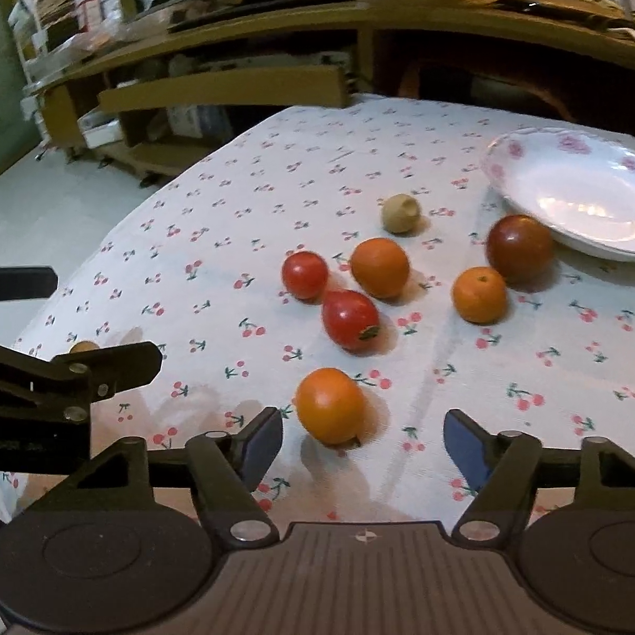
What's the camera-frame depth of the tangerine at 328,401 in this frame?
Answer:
15.9 centimetres.
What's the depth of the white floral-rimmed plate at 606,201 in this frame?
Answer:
26.2 centimetres.
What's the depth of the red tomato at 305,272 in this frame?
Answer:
21.6 centimetres.
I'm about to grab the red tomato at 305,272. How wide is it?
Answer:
2.7 centimetres.
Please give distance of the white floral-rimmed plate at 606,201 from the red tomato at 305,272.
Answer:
24.1 centimetres.
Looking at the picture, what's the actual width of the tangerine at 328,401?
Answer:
3.3 centimetres.
